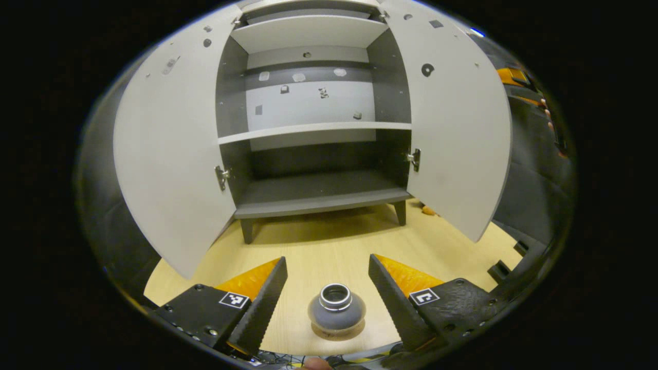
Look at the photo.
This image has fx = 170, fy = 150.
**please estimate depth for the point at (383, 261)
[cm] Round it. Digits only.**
12

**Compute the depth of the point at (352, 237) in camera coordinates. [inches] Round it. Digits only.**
16

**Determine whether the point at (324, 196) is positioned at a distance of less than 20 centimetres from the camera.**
no

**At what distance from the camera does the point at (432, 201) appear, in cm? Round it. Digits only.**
29

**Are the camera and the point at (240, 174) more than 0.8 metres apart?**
no

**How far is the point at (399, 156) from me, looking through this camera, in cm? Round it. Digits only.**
42

